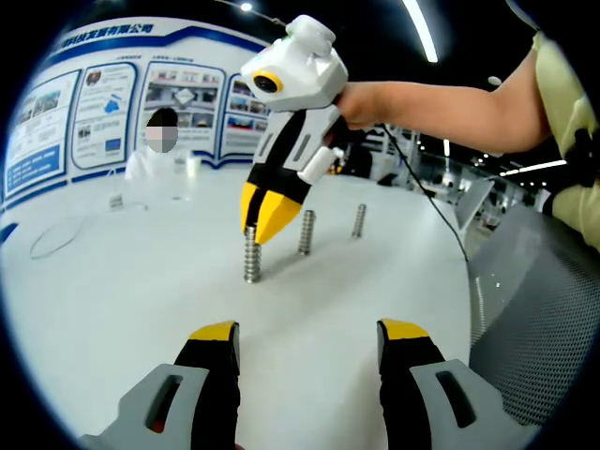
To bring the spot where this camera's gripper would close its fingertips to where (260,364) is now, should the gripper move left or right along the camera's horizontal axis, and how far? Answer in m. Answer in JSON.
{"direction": "left", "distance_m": 0.033}

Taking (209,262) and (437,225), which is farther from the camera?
(437,225)

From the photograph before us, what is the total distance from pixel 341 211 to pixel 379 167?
7.321 feet

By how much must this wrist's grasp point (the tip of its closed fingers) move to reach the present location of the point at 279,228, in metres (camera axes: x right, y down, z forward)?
(-0.024, -0.060, 0.050)

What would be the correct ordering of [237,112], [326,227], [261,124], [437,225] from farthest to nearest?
[261,124], [237,112], [437,225], [326,227]

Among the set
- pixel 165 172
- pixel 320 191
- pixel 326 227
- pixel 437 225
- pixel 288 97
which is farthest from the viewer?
pixel 165 172

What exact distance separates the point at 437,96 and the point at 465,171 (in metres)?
5.13

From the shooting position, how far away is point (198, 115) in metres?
1.68

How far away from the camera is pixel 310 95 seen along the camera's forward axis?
12.8 cm

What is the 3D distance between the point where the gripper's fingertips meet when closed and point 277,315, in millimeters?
48

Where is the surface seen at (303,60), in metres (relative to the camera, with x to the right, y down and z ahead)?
(-0.001, -0.123, 0.106)

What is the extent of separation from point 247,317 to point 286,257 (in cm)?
11.0

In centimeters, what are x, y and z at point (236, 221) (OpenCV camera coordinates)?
(-12.0, -1.4, 33.6)

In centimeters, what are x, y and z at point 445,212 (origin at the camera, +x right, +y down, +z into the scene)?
(69.3, -8.6, 79.7)

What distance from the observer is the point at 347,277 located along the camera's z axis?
222mm

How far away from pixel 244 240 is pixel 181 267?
10.3 centimetres

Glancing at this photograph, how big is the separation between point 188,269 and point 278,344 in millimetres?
130

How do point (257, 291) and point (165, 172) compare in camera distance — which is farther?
point (165, 172)

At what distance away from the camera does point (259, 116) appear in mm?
2259

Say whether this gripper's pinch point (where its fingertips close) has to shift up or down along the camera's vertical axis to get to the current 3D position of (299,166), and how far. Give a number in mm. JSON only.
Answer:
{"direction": "up", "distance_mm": 107}

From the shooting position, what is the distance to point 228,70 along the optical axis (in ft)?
5.37

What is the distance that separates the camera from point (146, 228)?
25.5cm

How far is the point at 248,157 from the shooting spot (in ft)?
7.95

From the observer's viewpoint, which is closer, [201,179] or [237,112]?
[201,179]

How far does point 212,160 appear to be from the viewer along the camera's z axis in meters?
2.05

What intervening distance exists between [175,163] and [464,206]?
1.95m

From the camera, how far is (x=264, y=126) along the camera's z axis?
238.8 centimetres
